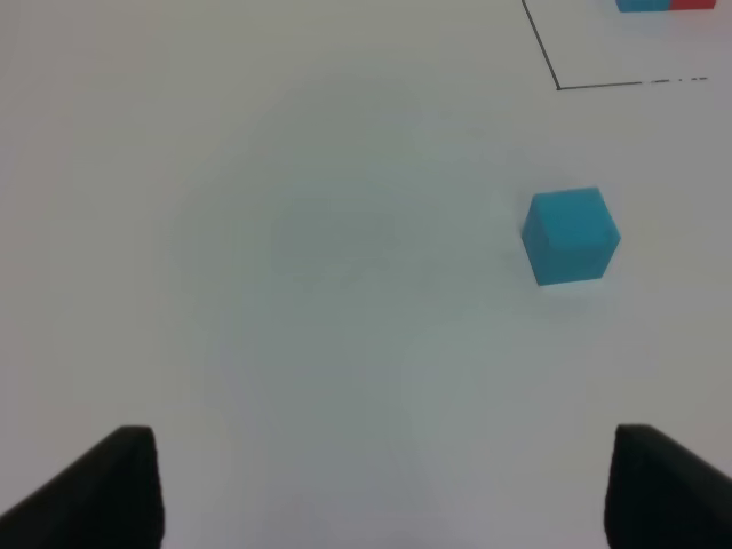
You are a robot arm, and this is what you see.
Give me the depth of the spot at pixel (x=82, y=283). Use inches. around 16.4 inches
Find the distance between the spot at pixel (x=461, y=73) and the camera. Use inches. around 21.0 inches
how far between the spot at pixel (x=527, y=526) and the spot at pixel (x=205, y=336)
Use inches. around 7.9 inches
